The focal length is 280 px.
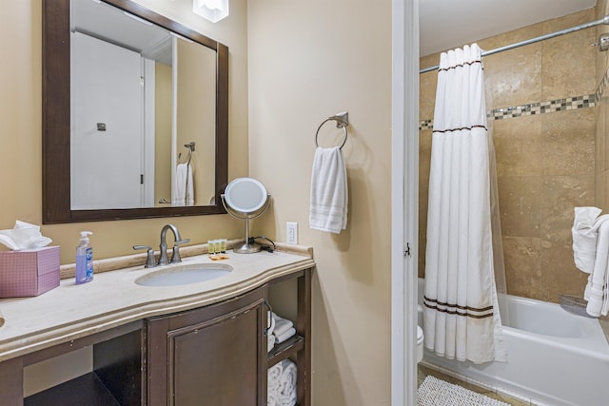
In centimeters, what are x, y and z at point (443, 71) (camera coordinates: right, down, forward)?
(99, -93, 201)

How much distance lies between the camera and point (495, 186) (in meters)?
2.01

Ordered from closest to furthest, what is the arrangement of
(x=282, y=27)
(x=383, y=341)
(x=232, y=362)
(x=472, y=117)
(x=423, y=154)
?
(x=232, y=362), (x=383, y=341), (x=282, y=27), (x=472, y=117), (x=423, y=154)

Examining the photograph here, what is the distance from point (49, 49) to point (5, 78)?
0.18 m

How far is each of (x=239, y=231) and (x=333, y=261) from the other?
64cm

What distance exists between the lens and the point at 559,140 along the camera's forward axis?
6.73 ft

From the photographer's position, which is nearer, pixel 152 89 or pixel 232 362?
pixel 232 362

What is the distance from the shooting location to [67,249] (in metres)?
1.10

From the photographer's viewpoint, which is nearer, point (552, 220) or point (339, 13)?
point (339, 13)

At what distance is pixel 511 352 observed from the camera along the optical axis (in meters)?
1.72

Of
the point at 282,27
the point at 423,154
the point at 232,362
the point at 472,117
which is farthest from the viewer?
the point at 423,154

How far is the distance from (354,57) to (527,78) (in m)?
1.73

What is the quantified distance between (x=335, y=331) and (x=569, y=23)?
2628 mm

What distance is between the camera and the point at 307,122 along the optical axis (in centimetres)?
144

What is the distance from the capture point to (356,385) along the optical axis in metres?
1.32

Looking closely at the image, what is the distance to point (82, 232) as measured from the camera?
1031 mm

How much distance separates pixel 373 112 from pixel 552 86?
178 centimetres

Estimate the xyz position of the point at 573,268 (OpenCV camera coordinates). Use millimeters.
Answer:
(1902, 465, 2008)

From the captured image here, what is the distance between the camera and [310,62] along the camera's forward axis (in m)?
1.43

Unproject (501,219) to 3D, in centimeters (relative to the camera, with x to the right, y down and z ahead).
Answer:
(159, 13, 229)

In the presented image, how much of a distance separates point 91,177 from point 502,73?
2822mm

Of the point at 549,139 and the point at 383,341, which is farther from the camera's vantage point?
the point at 549,139

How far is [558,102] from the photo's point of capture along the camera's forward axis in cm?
205
